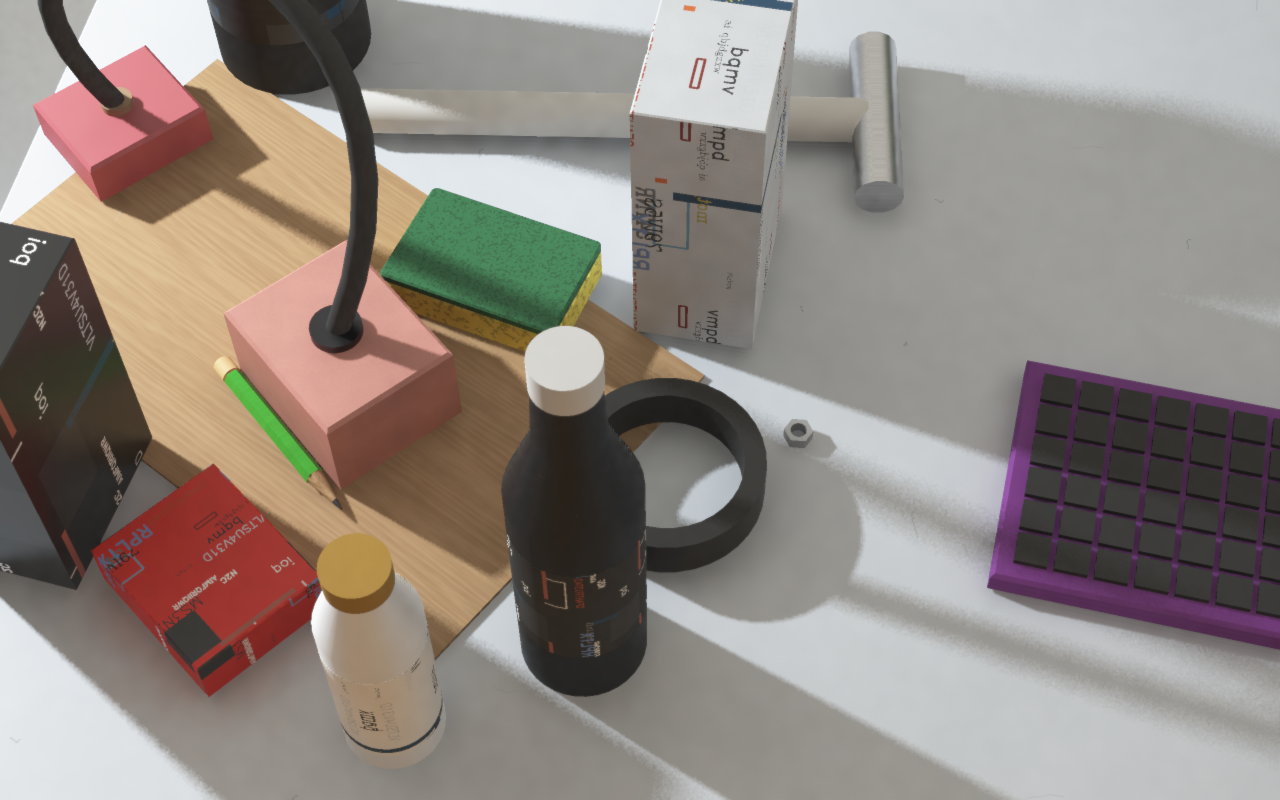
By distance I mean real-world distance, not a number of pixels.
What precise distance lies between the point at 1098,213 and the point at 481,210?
33.5cm

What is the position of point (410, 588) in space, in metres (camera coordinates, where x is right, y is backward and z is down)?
(-0.096, -0.832, 0.079)

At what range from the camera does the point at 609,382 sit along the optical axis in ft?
3.350

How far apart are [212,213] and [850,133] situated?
352 millimetres

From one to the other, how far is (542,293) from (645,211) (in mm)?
91

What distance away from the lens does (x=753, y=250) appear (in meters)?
0.963

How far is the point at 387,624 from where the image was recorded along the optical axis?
2.664 ft

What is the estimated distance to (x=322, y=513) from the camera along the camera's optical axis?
3.212 feet

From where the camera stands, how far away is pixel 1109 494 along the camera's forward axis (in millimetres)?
964

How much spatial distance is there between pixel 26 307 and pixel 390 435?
199mm

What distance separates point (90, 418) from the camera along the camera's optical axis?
0.927m

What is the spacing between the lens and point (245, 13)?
1.084 meters

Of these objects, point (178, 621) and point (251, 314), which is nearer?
point (178, 621)

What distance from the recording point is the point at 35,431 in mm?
875

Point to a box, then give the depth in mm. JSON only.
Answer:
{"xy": [709, 165], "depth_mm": 918}

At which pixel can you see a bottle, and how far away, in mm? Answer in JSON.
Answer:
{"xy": [575, 525], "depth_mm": 803}

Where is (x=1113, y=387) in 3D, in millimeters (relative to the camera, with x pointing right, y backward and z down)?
(238, -999, -6)

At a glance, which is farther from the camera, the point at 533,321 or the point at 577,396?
the point at 533,321

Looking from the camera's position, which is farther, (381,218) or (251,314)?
(381,218)
